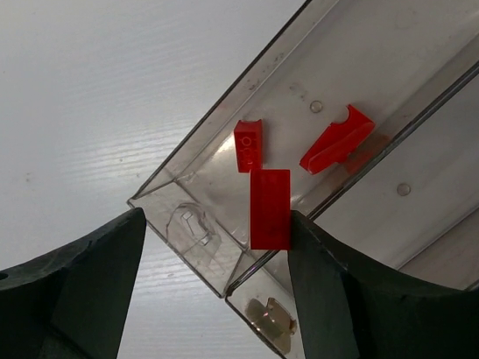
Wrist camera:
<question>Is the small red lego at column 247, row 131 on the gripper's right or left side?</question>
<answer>right</answer>
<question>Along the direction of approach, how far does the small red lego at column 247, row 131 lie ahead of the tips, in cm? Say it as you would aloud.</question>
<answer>eight centimetres</answer>
